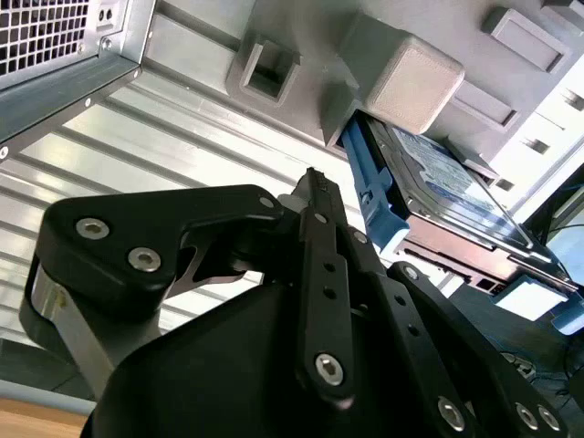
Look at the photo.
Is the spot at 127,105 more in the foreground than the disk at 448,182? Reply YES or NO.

NO.

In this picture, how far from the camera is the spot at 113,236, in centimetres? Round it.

8 cm.

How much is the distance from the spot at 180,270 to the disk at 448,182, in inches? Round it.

6 in.

